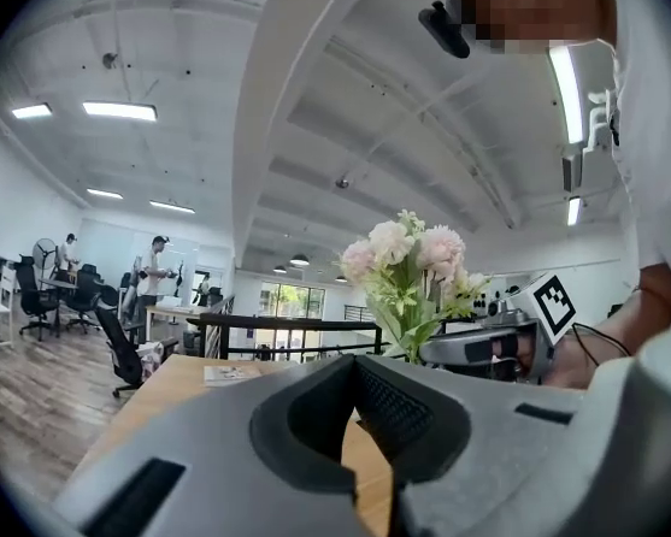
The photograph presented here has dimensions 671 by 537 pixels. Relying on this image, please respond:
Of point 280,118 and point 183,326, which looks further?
point 183,326

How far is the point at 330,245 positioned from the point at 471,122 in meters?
5.26

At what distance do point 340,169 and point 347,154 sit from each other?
438 mm

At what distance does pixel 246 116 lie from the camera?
81.9 cm

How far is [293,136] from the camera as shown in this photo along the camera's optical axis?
265.4 cm

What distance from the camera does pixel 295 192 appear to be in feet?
14.00

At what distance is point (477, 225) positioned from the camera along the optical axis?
464.8cm

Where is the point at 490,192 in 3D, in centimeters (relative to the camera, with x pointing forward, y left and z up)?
(273.1, -305.4, 154.4)

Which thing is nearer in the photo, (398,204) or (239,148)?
(239,148)

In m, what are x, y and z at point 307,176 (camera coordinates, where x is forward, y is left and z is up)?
(3.639, 0.609, 1.967)

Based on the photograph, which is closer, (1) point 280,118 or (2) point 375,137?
(1) point 280,118

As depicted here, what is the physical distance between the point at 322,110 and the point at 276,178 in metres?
2.06

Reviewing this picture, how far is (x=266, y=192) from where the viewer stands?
14.062 feet

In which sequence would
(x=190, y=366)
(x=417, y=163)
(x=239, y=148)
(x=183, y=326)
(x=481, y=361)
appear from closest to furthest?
1. (x=481, y=361)
2. (x=190, y=366)
3. (x=239, y=148)
4. (x=417, y=163)
5. (x=183, y=326)

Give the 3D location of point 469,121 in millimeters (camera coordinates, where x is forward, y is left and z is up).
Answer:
(1556, -1638, 1876)

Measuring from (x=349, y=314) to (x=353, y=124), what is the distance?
5419 millimetres

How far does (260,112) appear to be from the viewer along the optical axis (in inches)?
31.78

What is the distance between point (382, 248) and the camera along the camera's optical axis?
6.38 inches

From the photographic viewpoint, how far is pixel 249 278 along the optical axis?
5.58 m

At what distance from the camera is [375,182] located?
3666 mm

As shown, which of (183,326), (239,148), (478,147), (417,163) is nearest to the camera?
(239,148)

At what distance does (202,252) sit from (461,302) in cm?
632.5

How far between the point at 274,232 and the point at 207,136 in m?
3.64
